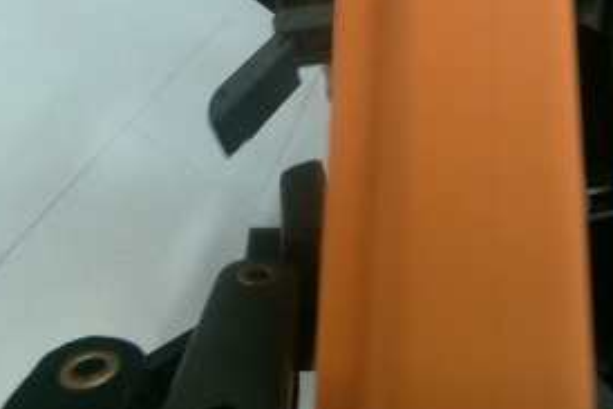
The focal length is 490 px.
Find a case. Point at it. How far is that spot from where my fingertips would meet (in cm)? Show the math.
Where the fingertips would meet: at (323, 225), depth ~ 10.8 cm
Case: at (453, 244), depth ~ 5.1 cm
Ahead = object depth - fingertip depth = 5.1 - 10.8 = -5.7 cm
Right of the fingertips ~ 1.1 cm
Down from the fingertips ~ 0.4 cm
Total distance = sqrt(ahead**2 + right**2 + down**2) = sqrt((-5.7)**2 + 1.1**2 + 0.4**2) = 5.8 cm
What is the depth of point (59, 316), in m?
0.21
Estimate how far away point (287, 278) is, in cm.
8.4
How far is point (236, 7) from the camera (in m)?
0.43
